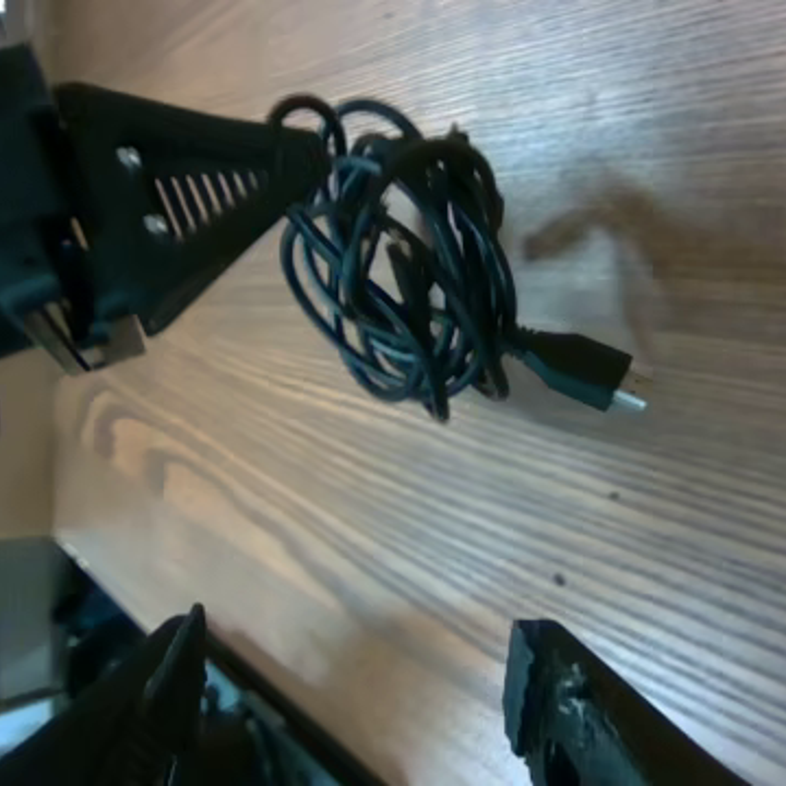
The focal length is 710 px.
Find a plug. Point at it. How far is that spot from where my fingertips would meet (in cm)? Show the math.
Where the fingertips would meet: pixel (364, 651), depth ≈ 9.5 cm
Plug: pixel (584, 370), depth ≈ 24.7 cm
Ahead = object depth - fingertip depth = 24.7 - 9.5 = 15.2 cm
Right of the fingertips ≈ 7.6 cm
Down from the fingertips ≈ -4.2 cm
Distance = √(ahead² + right² + down²) = √(15.2² + 7.6² + (-4.2)²) = 17.5 cm
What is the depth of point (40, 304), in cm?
16.6
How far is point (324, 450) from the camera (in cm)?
43.5
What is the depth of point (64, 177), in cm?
17.6
